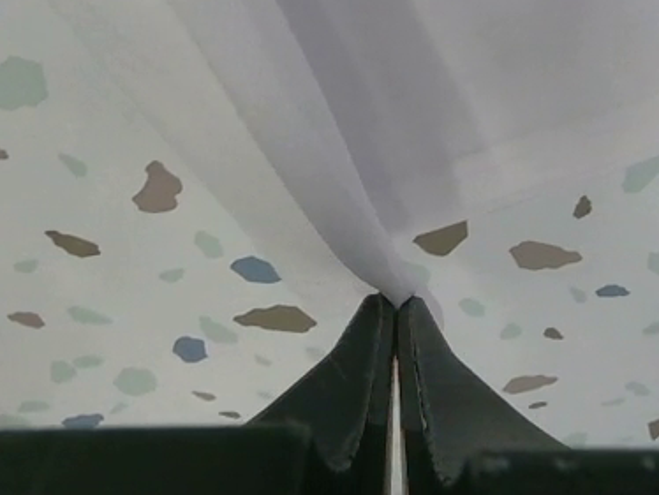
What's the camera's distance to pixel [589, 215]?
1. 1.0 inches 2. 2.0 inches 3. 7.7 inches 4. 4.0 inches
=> 3
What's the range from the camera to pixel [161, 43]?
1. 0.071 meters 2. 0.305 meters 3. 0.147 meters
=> 3
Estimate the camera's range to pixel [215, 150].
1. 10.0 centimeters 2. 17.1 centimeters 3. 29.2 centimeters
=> 2
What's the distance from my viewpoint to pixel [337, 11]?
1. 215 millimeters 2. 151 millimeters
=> 2
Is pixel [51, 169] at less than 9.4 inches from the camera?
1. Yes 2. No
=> 1
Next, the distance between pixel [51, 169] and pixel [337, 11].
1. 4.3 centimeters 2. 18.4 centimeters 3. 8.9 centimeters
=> 3
